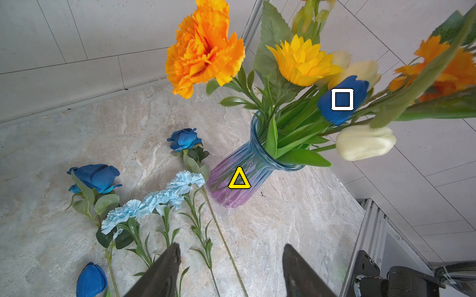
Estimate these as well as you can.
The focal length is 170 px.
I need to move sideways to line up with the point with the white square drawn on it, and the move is 10.5 cm right.
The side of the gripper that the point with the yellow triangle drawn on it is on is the right.
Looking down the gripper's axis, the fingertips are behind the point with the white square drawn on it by 10.2 cm.
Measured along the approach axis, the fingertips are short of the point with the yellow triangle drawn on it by 18.7 cm.
